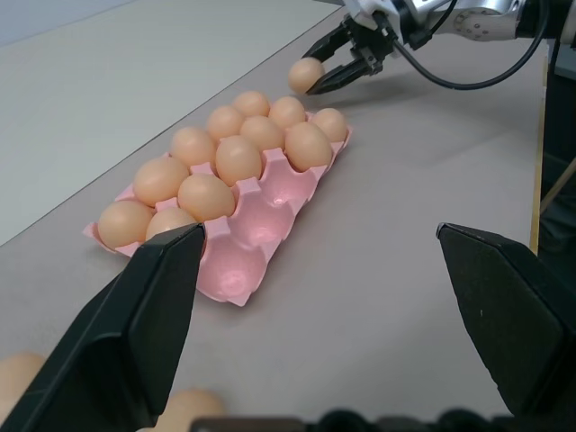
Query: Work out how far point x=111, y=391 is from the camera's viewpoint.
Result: 0.062 m, roughly.
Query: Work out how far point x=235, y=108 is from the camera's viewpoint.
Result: 0.341 m, roughly.
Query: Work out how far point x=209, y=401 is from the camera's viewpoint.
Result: 0.177 m, roughly.
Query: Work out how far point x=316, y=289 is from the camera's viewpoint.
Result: 0.248 m, roughly.
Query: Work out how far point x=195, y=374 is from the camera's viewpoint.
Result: 0.206 m, roughly.
